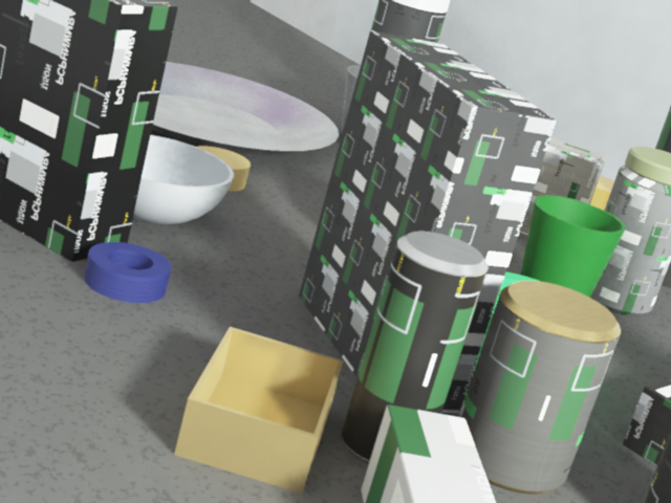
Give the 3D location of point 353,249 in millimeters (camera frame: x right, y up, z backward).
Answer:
(12, 1, -856)

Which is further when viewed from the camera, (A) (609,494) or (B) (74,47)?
(B) (74,47)

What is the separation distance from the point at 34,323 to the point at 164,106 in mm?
538

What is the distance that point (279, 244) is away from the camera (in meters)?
1.025

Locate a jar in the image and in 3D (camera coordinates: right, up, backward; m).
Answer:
[649, 224], at (0.261, 0.022, -1.043)

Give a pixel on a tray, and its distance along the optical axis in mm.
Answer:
[265, 394], 775 mm

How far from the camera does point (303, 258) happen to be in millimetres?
1011

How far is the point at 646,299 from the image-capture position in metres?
1.072

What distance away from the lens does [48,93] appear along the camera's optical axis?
0.876m

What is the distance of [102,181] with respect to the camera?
880 mm

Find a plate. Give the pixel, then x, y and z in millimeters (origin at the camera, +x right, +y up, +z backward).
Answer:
(236, 113), at (-105, 146, -1337)

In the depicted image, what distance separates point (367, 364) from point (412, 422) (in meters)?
0.062

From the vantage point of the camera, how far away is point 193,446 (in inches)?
27.06

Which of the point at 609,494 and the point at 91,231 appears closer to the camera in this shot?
the point at 609,494

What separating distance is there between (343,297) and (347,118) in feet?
0.414

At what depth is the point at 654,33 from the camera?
157.4 cm

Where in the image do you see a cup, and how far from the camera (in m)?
(569,243), 0.983 m

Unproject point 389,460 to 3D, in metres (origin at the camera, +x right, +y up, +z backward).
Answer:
(0.028, -0.109, -0.657)

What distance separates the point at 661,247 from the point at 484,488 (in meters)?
0.486

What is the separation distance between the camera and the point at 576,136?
5.515 ft
